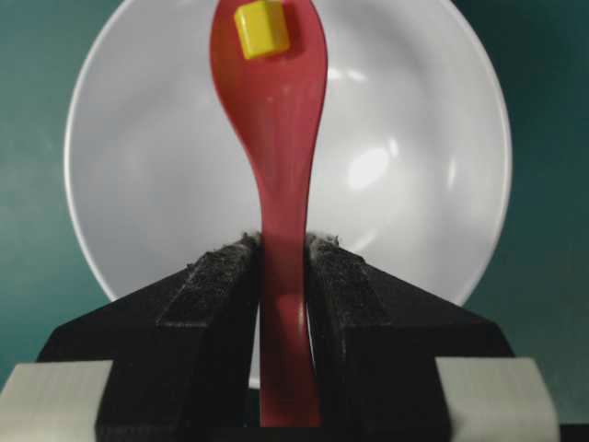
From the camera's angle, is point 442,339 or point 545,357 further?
point 545,357

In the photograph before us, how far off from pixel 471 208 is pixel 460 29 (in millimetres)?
60

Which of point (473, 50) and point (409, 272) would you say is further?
point (409, 272)

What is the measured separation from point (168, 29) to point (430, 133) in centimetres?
10.7

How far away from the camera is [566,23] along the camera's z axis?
23.7cm

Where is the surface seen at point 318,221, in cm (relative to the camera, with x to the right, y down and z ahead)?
(1.2, -0.4, 25.6)

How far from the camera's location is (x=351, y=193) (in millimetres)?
254

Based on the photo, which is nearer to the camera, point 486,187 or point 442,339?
point 442,339

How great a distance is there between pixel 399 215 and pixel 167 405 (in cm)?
18.0

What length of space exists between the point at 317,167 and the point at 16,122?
15.8 centimetres

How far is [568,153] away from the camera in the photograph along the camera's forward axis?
0.787ft

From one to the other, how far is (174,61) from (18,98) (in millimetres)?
107

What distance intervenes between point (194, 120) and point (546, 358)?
0.178 m

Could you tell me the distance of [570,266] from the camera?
24.3 cm

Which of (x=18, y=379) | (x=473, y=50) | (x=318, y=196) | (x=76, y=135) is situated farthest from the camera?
(x=318, y=196)

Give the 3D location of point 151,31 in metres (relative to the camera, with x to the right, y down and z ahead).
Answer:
(-0.053, -0.075, 0.225)

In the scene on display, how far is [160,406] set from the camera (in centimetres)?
7.2

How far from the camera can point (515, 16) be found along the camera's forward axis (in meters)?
0.242

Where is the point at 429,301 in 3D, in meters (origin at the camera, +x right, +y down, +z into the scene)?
(0.023, 0.012, 0.100)

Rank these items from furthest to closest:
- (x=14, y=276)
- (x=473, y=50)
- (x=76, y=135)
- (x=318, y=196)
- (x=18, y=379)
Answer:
1. (x=14, y=276)
2. (x=318, y=196)
3. (x=76, y=135)
4. (x=473, y=50)
5. (x=18, y=379)

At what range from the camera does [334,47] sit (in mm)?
247

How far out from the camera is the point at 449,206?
21.9 cm

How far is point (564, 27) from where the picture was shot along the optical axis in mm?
238
